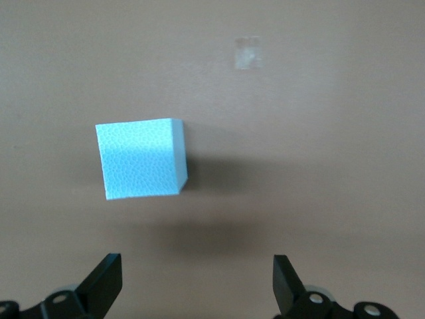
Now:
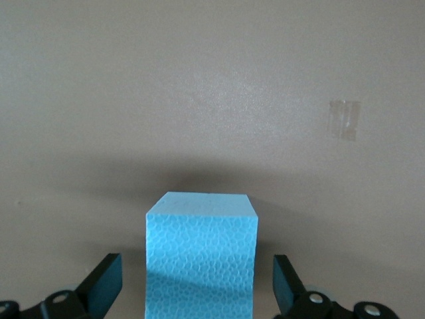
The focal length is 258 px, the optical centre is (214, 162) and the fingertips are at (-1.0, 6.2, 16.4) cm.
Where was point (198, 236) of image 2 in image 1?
[132, 136]
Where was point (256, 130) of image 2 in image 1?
[182, 69]
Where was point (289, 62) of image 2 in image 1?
[200, 12]
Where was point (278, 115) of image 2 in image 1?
[197, 55]
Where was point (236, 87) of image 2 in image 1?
[164, 37]
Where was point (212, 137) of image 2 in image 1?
[150, 78]
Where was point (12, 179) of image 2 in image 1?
[6, 129]
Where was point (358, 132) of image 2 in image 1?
[262, 61]
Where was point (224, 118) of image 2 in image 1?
[157, 63]
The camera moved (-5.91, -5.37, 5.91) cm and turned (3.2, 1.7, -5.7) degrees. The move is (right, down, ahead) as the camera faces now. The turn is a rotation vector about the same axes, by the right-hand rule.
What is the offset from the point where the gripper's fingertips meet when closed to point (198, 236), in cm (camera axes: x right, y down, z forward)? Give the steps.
Same point in image 1: (132, 136)
Lens distortion: small
With the camera's turn undone = (132, 136) rotated by (-3.2, -1.7, 5.7) degrees = (126, 142)
Parallax in y = 142 − 236 = -94 px
Pixels from centre = 142 − 162 = -20 px
Depth = (focal length × move down − pixels from centre × move ahead) ÷ parallax = (258 × (-5.37) − (-20) × 5.91) ÷ (-94) = (-1385.46 − (-118.2)) ÷ (-94) = -1267.26 ÷ (-94) = 13.5 cm
Right of the camera = (x − centre x) × depth ÷ focal length = (198 − 214) × 13.5 ÷ 258 = -0.8 cm
Down from the camera = (y − centre y) × depth ÷ focal length = (236 − 162) × 13.5 ÷ 258 = 3.9 cm
Offset = (right, down, depth) − fingertips = (-0.8, 3.9, 13.5) − (-1.0, 6.2, 16.4) = (0.2, -2.3, -2.9) cm
Would the fingertips close on that exact spot? no
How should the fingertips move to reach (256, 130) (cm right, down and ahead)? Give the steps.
Same point in image 1: (182, 69)
Lens distortion: small
With the camera's turn undone = (182, 69) rotated by (-3.2, -1.7, 5.7) degrees = (183, 82)
Parallax in x = 183 − 256 = -73 px
Pixels from centre = 183 − 214 = -31 px
Depth = (focal length × move right − pixels from centre × move ahead) ÷ parallax = (258 × (-5.91) − (-31) × 5.91) ÷ (-73) = (-1524.78 − (-183.21)) ÷ (-73) = -1341.57 ÷ (-73) = 18.4 cm
Right of the camera = (x − centre x) × depth ÷ focal length = (256 − 214) × 18.4 ÷ 258 = 3.0 cm
Down from the camera = (y − centre y) × depth ÷ focal length = (130 − 162) × 18.4 ÷ 258 = -2.3 cm
Offset = (right, down, depth) − fingertips = (3.0, -2.3, 18.4) − (-1.0, 6.2, 16.4) = (4.0, -8.5, 2.0) cm
Would the fingertips close on that exact spot? no
